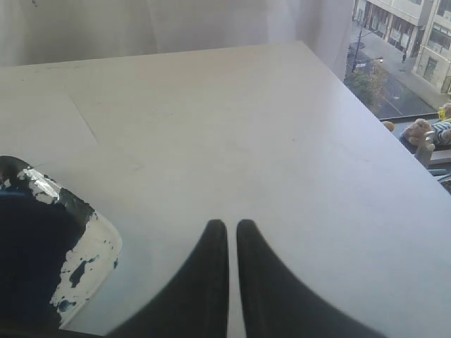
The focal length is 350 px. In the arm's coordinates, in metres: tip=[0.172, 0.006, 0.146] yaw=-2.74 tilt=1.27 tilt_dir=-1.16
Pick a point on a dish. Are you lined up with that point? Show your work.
Dish: pixel (77, 260)
Going straight down, the gripper lands: below the picture
Offset right in the picture: about -0.130 m
Offset up in the picture: about 0.109 m
Picture right, in the arm's axes = (cos(yaw), sin(yaw)) = (cos(-2.74), sin(-2.74)) = (-0.920, -0.391)
Picture up, in the arm's axes = (-sin(yaw), cos(yaw)) = (0.391, -0.920)
Move = offset right * picture right + offset up * picture up = -0.130 * (-0.920, -0.391) + 0.109 * (0.391, -0.920) = (0.162, -0.049) m
Target = tip + move = (0.172, 0.006) + (0.162, -0.049) = (0.334, -0.043) m
Distance to move = sqrt(0.162^2 + (-0.049)^2) = 0.169 m
Lined up (within 0.02 m)? 0.169 >= 0.02, so no
